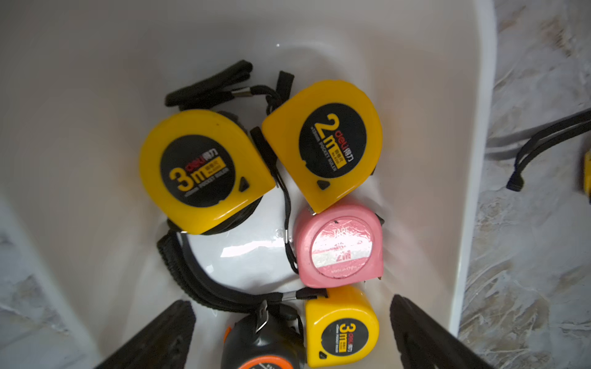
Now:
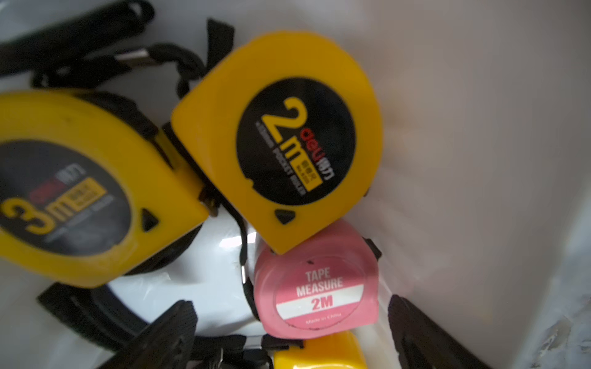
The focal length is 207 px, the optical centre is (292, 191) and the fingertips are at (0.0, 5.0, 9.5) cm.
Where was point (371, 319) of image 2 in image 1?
[378, 272]
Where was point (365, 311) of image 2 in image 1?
[374, 265]
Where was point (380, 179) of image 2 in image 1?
[380, 168]
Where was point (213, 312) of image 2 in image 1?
[257, 273]
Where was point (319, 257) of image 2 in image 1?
[341, 218]
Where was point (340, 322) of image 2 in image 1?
[355, 273]
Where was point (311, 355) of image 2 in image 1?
[334, 302]
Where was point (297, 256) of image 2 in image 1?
[327, 217]
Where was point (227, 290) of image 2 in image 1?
[271, 253]
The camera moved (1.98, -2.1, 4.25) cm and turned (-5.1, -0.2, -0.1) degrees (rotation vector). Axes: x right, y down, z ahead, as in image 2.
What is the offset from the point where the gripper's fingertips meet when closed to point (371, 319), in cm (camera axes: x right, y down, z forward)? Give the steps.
In image 1: (378, 272)
Lens distortion: small
Corrected for the turn = (378, 272) rotated by (5.1, 0.2, 0.1) degrees = (376, 252)
Shift in y = 252 − 319 = -67 px
Pixels from centre = 252 − 191 = 61 px
Depth = (focal length × move down − pixels from centre × move ahead) ÷ shift = (207 × (-2.1) − 61 × 4.25) ÷ (-67) = (-434.7 − 259.25) ÷ (-67) = -693.95 ÷ (-67) = 10.4 cm
Right of the camera ≈ 4.0 cm
Down from the camera ≈ 6.0 cm
From the fingertips = (right, down, depth) − fingertips = (4.0, 6.0, 10.4) − (0.0, 5.0, 9.5) = (4.0, 1.0, 0.9) cm
Between the fingers? maybe
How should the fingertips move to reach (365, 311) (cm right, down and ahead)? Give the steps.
In image 1: (374, 265)
Lens distortion: small
Corrected for the turn = (374, 265) rotated by (5.1, 0.2, 0.1) degrees = (372, 245)
Shift in y = 245 − 311 = -66 px
Pixels from centre = 245 − 191 = 54 px
Depth = (focal length × move down − pixels from centre × move ahead) ÷ shift = (207 × (-2.1) − 54 × 4.25) ÷ (-66) = (-434.7 − 229.5) ÷ (-66) = -664.2 ÷ (-66) = 10.1 cm
Right of the camera ≈ 3.6 cm
Down from the camera ≈ 5.4 cm
From the fingertips = (right, down, depth) − fingertips = (3.6, 5.4, 10.1) − (0.0, 5.0, 9.5) = (3.6, 0.4, 0.6) cm
Between the fingers? maybe
